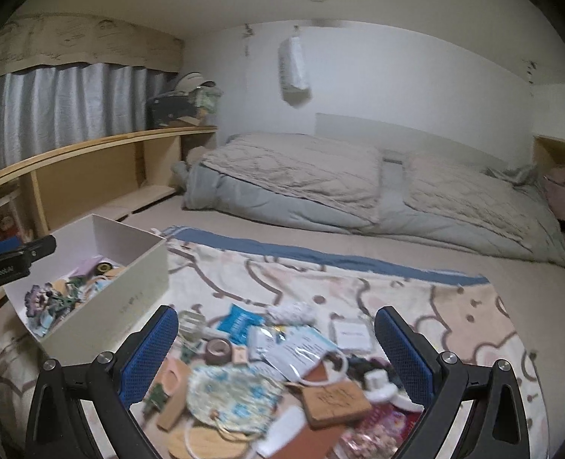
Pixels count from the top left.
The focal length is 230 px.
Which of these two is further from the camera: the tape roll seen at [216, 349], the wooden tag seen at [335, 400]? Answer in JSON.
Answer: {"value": "tape roll"}
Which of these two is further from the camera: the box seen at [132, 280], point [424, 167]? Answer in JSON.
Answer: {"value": "point [424, 167]"}
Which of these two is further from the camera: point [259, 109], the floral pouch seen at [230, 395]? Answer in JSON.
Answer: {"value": "point [259, 109]"}
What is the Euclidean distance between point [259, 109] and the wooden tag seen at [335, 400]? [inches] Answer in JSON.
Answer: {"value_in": 49}
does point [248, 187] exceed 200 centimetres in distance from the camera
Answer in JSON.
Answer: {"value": false}
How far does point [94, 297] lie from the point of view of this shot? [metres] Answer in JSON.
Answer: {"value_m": 0.23}
